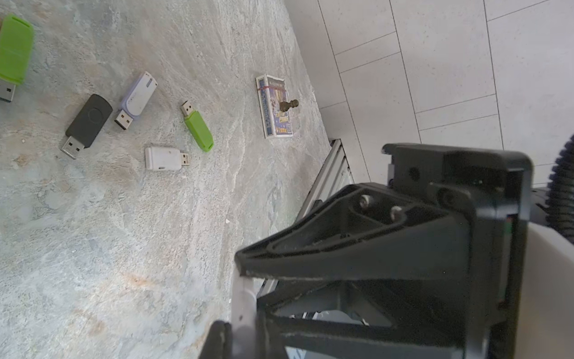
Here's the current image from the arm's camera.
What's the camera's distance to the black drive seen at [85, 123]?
20.9 centimetres
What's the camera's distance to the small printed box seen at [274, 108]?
44.2 centimetres
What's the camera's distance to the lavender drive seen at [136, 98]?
24.6 centimetres
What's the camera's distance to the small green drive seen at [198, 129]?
31.3 centimetres
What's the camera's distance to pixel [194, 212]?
30.5 centimetres
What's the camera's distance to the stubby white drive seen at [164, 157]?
27.1 centimetres
